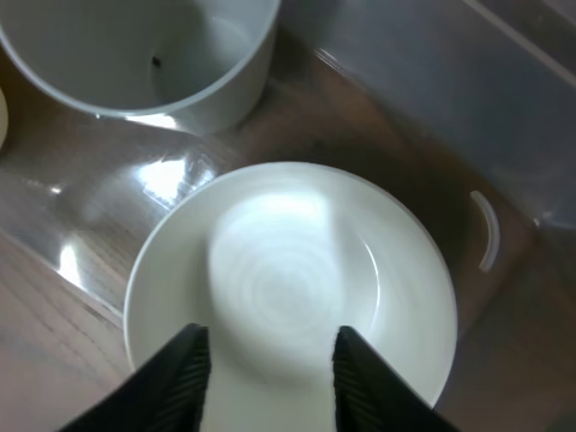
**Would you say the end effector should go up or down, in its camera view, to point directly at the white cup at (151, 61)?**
up

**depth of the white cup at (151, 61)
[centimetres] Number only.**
18.3

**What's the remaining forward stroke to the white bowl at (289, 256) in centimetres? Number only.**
9.1

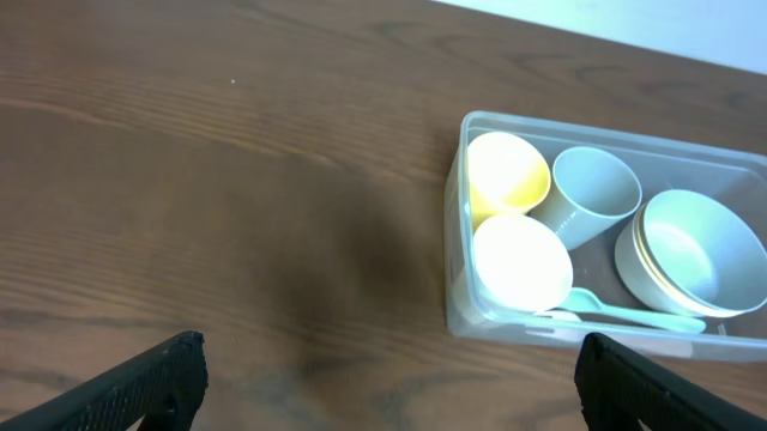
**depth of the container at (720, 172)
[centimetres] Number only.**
37.6

